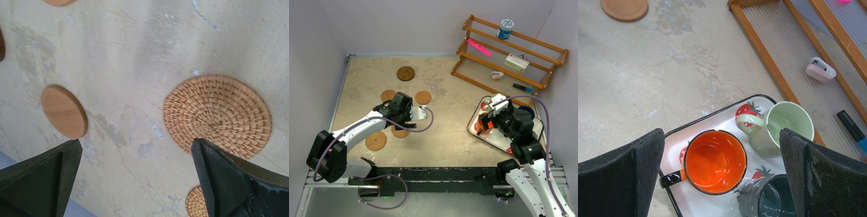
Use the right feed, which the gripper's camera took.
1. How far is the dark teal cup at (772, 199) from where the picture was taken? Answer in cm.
34.6
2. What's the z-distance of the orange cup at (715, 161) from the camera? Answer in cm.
34.3
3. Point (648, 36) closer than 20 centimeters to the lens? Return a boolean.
false
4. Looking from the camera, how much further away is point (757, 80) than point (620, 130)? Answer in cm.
11.2
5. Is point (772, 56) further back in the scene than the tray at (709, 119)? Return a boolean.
true
